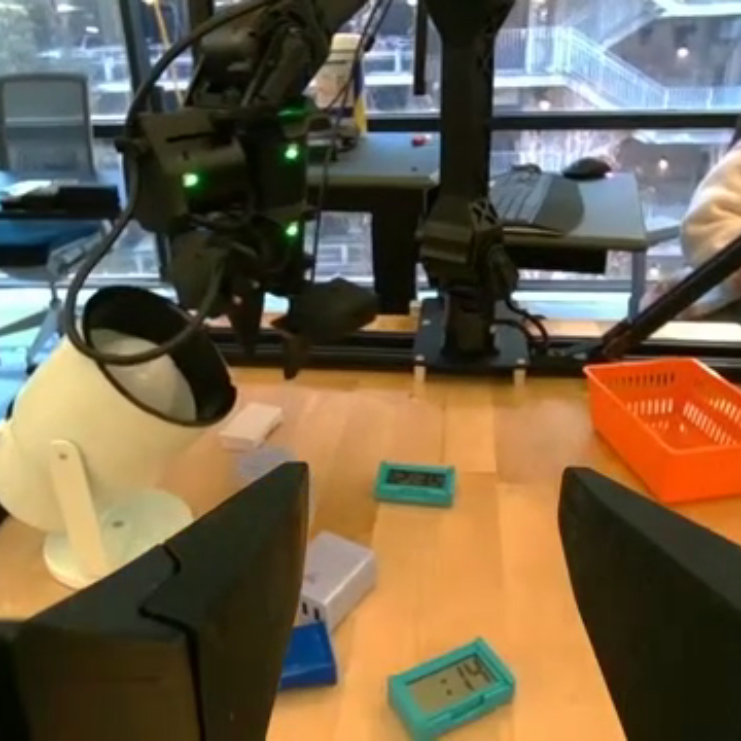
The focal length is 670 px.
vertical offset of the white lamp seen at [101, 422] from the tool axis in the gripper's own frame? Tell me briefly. Move the gripper 3.9 in down.
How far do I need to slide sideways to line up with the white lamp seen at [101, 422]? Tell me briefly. Looks like 6.5 in left.
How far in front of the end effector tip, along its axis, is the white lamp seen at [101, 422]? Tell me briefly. The white lamp seen at [101, 422] is 10.0 in ahead.
